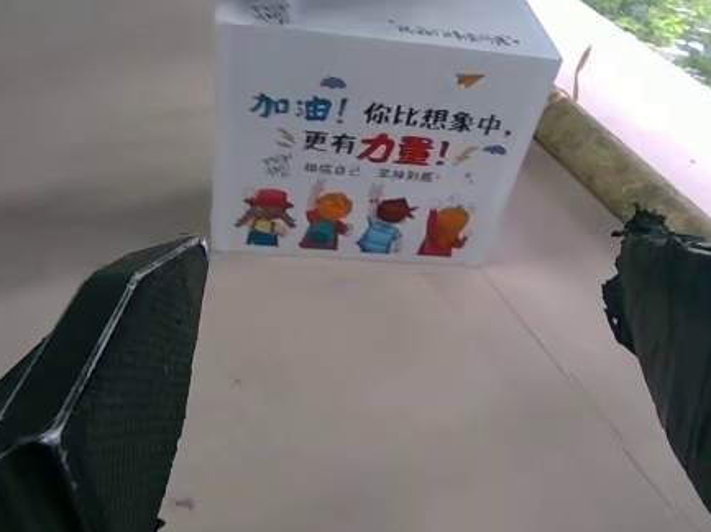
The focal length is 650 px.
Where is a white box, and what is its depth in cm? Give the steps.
Pixel: (383, 97)
Opposite edges: (218, 98), (539, 114)
Apparent size = √((539 − 218)² + (114 − 98)²) = 321 px
Physical size ≈ 16.7 cm
Distance from the camera = focal length × physical size ÷ apparent size = 650 × 16.7 ÷ 321 = 33.8 cm
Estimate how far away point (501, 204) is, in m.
0.375
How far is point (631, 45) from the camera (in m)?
0.660
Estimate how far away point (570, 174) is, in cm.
50.3
